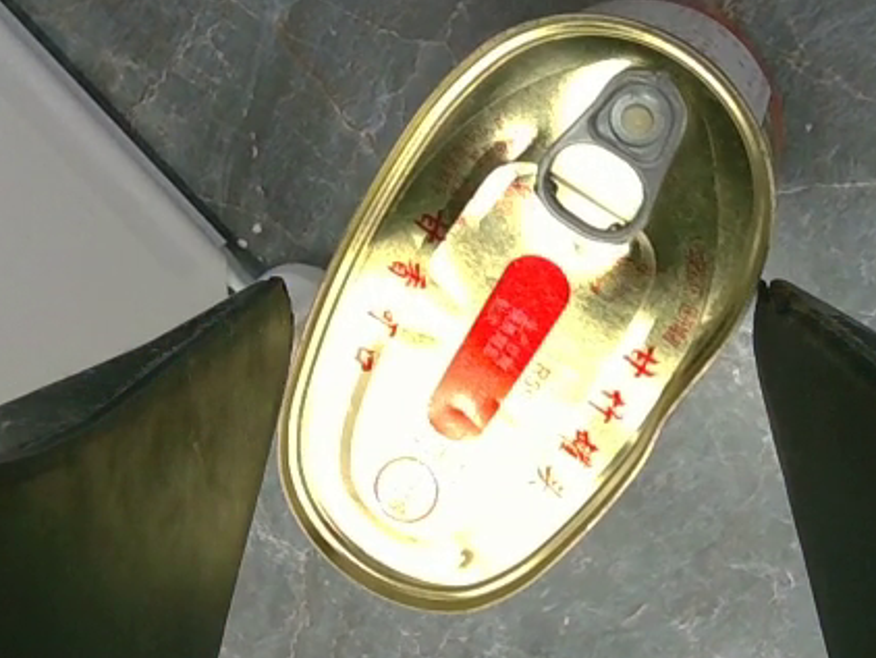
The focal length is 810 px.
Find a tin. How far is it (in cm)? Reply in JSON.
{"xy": [551, 258], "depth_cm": 15.1}
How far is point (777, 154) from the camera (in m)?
0.171
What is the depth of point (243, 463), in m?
0.125
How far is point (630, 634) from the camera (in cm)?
23.3
